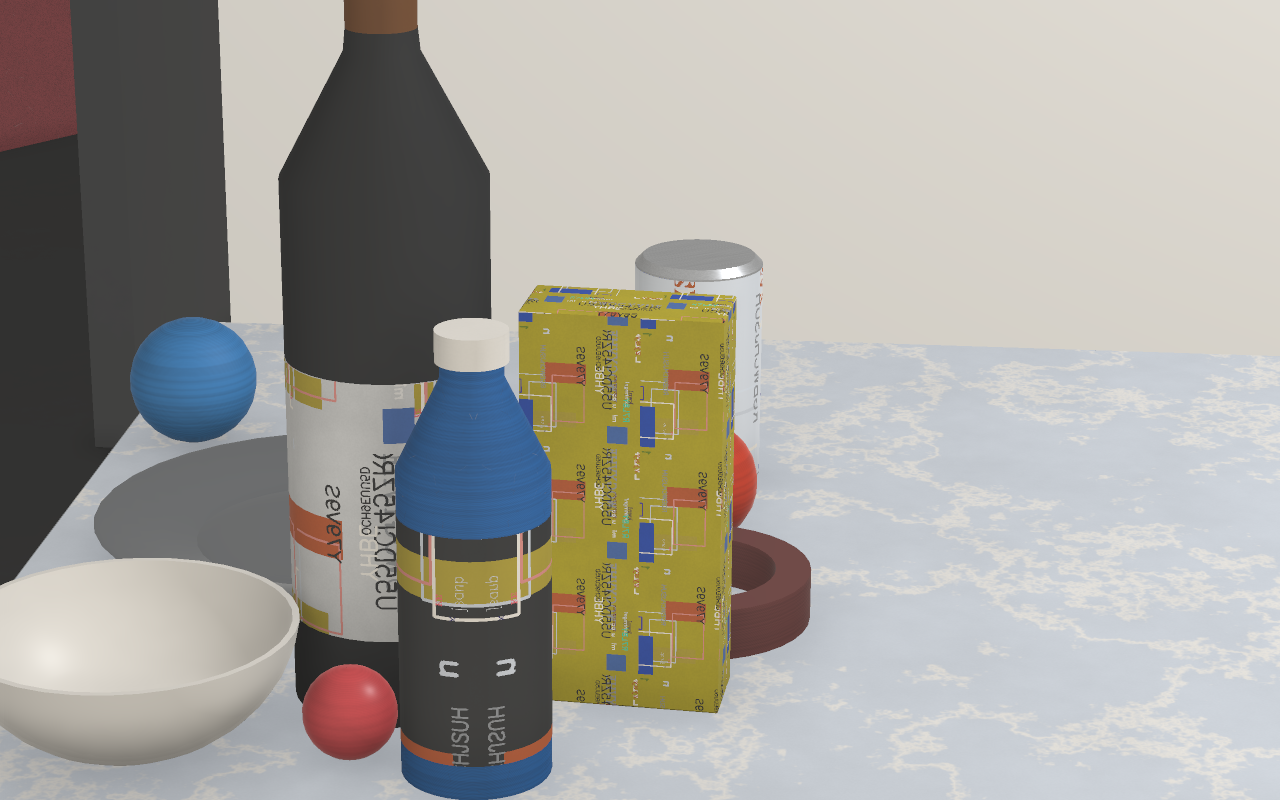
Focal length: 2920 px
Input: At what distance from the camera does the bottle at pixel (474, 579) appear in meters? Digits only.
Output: 1.16
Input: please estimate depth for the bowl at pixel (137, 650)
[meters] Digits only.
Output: 1.29
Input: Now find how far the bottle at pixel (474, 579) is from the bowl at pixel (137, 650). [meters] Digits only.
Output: 0.21
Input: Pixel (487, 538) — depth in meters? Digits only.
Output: 1.15
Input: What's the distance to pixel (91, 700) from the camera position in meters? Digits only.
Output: 1.16
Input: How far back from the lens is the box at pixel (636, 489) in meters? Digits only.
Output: 1.24
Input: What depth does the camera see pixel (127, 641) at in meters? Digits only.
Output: 1.29
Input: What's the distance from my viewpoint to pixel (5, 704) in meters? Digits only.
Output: 1.18
